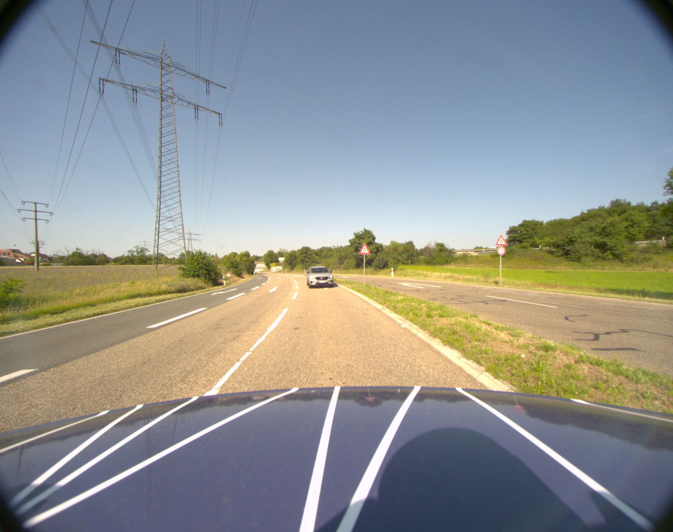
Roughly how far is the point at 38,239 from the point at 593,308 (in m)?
93.2

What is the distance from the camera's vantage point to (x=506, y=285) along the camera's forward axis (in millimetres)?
17029

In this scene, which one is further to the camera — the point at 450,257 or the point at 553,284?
the point at 450,257

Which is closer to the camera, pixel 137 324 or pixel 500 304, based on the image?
pixel 137 324

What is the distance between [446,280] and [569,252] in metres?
41.7

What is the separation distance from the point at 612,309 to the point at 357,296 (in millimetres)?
9122

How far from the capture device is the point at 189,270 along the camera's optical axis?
25793 mm

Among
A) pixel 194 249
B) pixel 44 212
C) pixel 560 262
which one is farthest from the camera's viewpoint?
pixel 44 212

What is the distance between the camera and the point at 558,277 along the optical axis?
23.1 m

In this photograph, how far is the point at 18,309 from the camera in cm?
989

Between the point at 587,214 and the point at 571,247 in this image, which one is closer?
the point at 571,247

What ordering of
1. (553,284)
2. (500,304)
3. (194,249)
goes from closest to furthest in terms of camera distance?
1. (500,304)
2. (553,284)
3. (194,249)

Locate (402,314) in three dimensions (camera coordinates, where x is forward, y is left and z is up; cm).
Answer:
(706, -193, -136)

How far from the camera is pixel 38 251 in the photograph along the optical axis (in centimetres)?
5601

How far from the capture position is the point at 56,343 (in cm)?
584

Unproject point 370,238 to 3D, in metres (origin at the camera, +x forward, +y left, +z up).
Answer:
(47.87, -6.62, 6.03)

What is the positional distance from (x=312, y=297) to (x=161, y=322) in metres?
6.80

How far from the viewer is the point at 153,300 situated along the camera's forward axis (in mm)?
13225

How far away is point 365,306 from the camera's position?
9.42 metres

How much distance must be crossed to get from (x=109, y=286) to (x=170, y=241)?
152 feet

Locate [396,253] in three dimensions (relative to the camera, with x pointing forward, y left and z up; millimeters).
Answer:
(36223, -9029, 2319)

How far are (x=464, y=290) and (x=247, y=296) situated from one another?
1346 centimetres

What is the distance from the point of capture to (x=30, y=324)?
8320 millimetres
